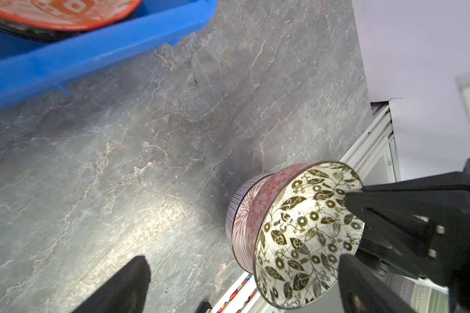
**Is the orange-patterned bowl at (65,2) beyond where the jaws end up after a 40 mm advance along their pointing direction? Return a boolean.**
true

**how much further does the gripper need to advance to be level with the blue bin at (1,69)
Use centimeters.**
Close to 3.1 cm.

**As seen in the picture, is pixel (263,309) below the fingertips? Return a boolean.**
True.

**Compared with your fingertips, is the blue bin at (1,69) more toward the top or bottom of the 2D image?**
The blue bin at (1,69) is nearer the top of the 2D image than the fingertips.

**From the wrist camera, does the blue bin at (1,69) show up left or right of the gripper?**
For the blue bin at (1,69), it's left.

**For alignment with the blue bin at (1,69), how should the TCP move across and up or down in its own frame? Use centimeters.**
Go 9.9 cm to the left and 7.8 cm up.

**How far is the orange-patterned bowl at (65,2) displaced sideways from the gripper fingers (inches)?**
Just about 4.2 in to the left.

